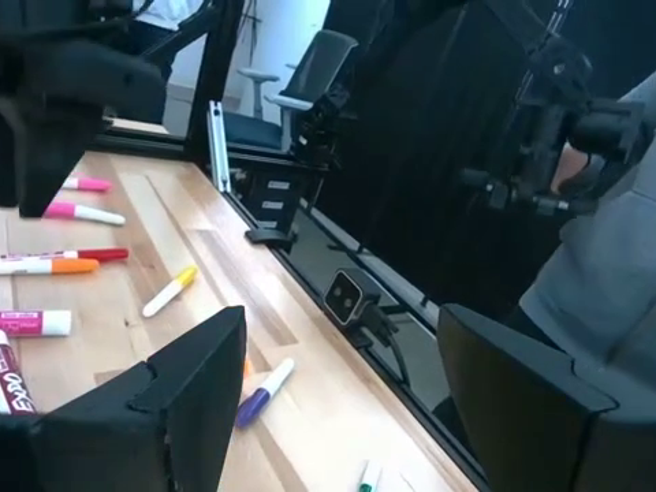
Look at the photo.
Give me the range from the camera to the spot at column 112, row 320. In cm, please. Around 34.9 cm
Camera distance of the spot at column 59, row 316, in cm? Around 31.1 cm
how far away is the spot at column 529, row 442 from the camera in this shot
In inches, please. Around 2.9 in
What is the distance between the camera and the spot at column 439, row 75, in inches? Around 87.9 in
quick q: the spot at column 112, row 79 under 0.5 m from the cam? Yes
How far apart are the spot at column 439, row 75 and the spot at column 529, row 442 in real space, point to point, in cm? Around 238.7 cm
